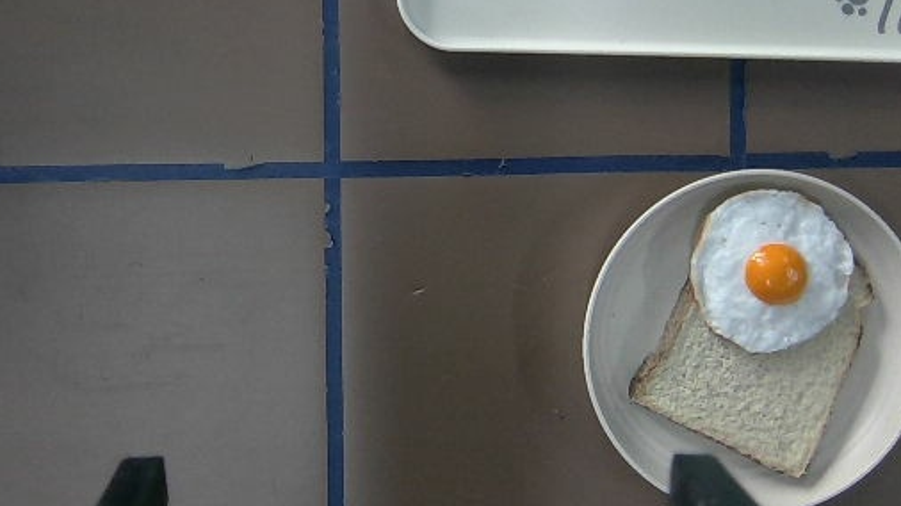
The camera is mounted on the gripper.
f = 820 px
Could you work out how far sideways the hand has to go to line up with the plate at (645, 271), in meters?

0.164 m to the right or so.

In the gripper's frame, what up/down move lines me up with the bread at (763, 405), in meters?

The gripper should go 0.106 m down.

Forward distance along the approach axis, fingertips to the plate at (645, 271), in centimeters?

Estimated 32.6 cm.

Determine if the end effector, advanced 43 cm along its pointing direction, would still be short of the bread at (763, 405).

No.

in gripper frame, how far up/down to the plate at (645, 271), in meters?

Go 0.031 m down.

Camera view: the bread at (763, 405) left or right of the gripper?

Right, judging by the image.

